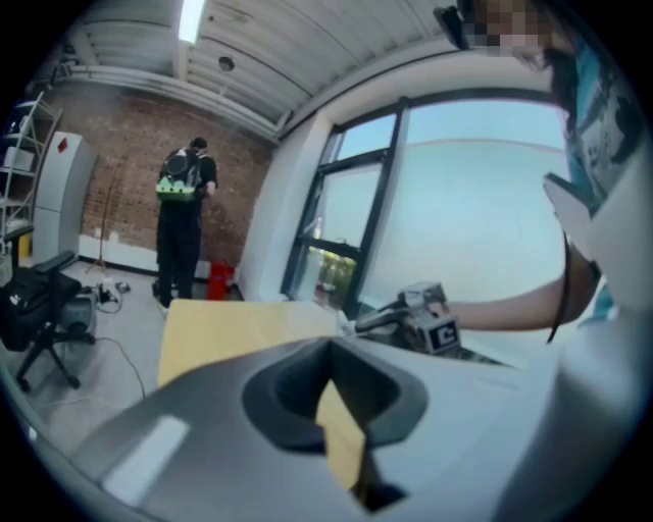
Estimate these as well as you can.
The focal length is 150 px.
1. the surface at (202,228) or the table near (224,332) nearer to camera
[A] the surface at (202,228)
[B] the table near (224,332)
B
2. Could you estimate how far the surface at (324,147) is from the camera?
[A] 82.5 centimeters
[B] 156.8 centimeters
B
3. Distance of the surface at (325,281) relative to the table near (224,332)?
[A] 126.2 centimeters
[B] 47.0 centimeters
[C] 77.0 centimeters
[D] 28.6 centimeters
A
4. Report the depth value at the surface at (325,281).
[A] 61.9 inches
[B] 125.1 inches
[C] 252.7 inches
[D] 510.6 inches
A
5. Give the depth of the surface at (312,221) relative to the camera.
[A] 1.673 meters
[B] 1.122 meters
A
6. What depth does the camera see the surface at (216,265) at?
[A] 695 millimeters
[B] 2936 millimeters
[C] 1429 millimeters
C
